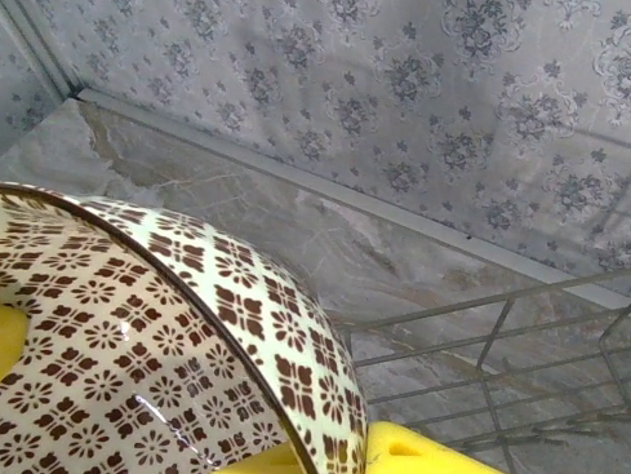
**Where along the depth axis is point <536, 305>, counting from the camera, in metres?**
0.489 metres

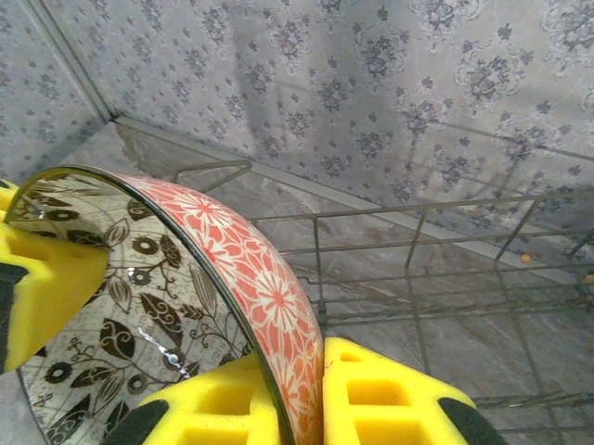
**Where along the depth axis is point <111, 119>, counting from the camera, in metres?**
0.799 metres

